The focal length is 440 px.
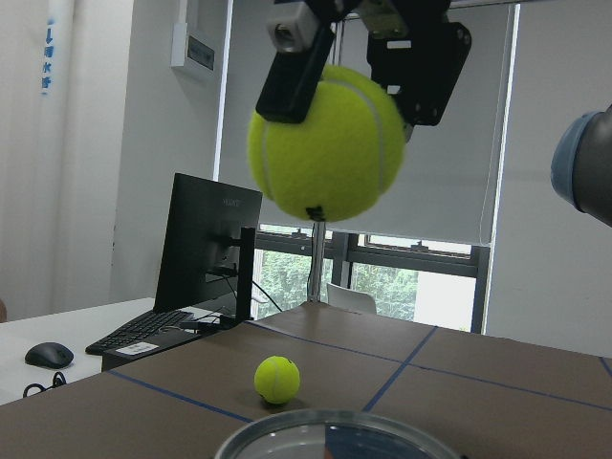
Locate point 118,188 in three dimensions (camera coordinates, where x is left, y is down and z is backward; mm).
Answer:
(944, -214, -2230)

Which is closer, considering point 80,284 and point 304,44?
point 304,44

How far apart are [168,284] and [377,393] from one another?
52.4 cm

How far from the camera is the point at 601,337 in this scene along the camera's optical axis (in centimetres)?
215.6

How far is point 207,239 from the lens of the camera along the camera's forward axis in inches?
44.66

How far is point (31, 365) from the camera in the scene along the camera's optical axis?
0.96 m

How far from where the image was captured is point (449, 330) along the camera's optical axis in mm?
1220

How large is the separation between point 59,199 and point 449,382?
222.6 centimetres

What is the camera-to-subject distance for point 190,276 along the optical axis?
3.546 feet

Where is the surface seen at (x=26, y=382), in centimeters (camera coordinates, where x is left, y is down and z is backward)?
(55.3, 29.8, -87.4)

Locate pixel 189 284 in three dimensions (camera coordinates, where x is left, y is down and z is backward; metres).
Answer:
(0.283, 0.129, -1.082)

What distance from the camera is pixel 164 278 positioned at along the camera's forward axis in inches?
38.67

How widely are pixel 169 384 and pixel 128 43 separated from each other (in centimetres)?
203.5

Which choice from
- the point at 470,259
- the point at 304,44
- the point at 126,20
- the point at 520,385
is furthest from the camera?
the point at 470,259

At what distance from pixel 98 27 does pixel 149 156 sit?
689mm

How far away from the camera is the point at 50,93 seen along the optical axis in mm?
2242

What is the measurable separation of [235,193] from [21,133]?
176.0cm

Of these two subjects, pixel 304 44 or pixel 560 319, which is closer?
pixel 304 44

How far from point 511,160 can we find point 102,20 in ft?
7.27

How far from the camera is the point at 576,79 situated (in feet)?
7.18

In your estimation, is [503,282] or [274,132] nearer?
[274,132]

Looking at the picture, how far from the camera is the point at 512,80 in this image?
229.4 centimetres

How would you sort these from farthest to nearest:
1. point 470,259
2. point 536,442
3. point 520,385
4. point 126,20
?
point 470,259 → point 126,20 → point 520,385 → point 536,442
